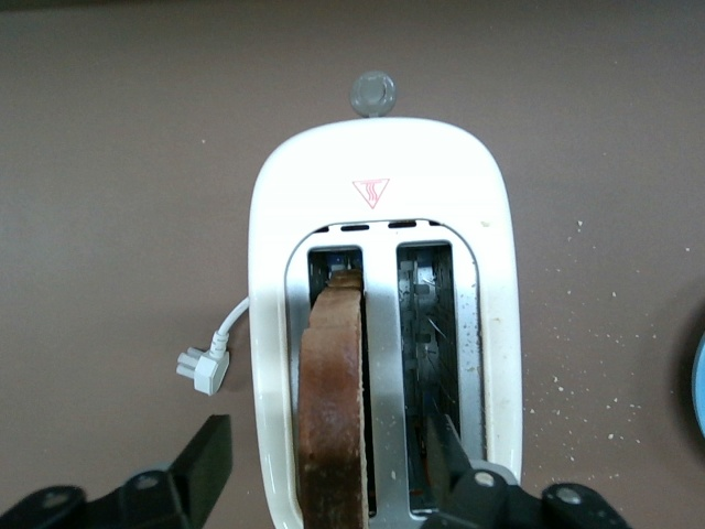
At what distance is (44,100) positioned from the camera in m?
0.366

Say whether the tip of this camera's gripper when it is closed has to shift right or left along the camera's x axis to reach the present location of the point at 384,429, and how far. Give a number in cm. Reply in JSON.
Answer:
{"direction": "right", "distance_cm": 2.4}

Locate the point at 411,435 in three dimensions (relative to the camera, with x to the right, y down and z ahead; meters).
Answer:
(0.028, 0.083, 0.213)

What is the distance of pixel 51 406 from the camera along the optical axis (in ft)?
1.224

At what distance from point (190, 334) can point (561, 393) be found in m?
0.317

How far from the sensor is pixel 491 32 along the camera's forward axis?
13.69 inches

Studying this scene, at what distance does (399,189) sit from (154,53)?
0.294 meters

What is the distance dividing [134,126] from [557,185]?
0.359m

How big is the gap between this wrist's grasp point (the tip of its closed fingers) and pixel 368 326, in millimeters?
53

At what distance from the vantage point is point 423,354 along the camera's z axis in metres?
0.213

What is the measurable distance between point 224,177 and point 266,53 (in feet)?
0.361

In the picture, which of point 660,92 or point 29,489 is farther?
point 29,489

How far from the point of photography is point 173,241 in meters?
0.364

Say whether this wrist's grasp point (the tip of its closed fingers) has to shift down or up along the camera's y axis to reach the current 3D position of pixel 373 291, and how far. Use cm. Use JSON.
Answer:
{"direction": "up", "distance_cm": 5.2}

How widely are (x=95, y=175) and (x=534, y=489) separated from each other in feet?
1.510

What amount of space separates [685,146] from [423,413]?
12.45 inches

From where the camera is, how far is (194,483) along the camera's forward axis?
0.125 m

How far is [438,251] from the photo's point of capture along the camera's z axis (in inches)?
8.18

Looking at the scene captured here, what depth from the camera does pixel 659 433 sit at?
1.146ft

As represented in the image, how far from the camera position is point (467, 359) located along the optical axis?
0.643 feet

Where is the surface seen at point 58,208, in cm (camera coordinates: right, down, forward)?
(-25.9, -5.3, 36.8)

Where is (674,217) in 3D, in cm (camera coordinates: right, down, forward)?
(25.9, -4.2, 34.4)

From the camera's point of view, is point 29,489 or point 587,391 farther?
point 29,489

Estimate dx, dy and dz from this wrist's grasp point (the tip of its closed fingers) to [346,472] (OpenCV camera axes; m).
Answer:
(0.007, -0.002, -0.038)

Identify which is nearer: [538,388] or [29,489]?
[538,388]
